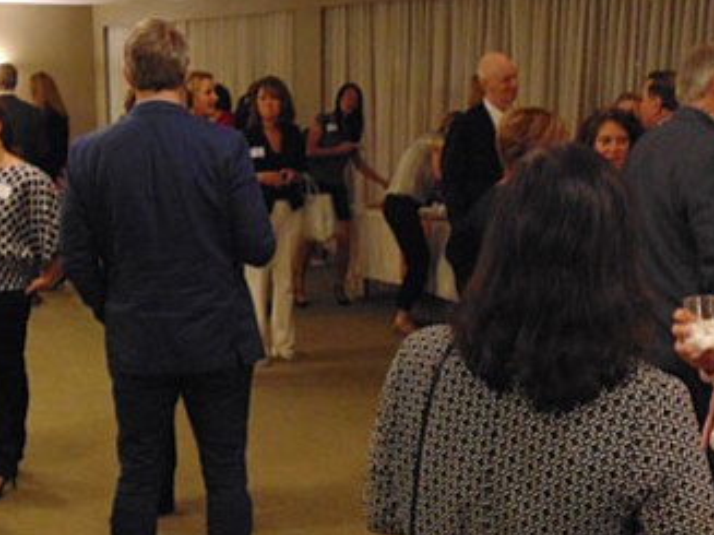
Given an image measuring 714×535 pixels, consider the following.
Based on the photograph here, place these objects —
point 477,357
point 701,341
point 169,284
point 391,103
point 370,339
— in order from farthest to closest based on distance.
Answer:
point 391,103 → point 370,339 → point 169,284 → point 701,341 → point 477,357

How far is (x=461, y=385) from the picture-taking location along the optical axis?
1408 millimetres

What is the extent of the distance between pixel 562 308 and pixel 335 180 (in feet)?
22.5

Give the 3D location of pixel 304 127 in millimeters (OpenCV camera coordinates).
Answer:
(-449, -1182, 9495)

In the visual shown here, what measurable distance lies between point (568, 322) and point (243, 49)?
9.41 meters

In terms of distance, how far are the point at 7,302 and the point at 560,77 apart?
14.6 feet

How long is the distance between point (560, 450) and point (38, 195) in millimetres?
2842

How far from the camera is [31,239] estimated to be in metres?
3.80

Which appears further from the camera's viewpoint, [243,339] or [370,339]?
[370,339]

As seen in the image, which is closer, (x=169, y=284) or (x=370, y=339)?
(x=169, y=284)

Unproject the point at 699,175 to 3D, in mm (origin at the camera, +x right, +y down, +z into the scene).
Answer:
(870, -231, 2880)

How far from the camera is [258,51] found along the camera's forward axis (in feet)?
33.6

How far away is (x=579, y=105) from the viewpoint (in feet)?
23.5

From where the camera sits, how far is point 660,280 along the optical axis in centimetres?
299

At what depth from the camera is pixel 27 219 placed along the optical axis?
3779 millimetres

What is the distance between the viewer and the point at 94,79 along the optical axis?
1327cm

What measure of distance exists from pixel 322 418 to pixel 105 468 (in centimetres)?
113

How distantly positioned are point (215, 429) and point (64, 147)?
6.09 meters

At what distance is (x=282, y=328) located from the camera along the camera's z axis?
20.5 feet

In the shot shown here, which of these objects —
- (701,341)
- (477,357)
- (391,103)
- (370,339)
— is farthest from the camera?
(391,103)

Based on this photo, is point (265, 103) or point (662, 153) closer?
point (662, 153)

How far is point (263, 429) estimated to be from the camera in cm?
502

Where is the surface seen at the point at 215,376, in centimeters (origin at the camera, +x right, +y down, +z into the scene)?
(-37, 28, 285)
